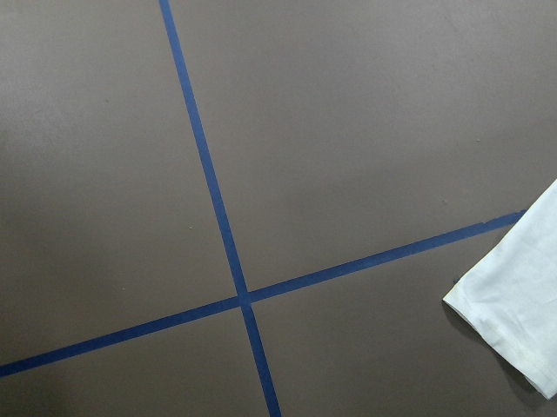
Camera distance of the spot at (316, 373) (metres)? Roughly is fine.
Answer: About 0.36 m.
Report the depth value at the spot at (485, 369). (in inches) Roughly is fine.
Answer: About 14 in.
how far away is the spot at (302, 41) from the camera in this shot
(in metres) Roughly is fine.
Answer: About 0.42 m.
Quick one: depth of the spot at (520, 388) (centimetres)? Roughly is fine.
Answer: About 35 cm.
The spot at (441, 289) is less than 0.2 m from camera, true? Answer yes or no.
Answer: No.
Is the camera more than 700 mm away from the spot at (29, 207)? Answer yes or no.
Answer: No.
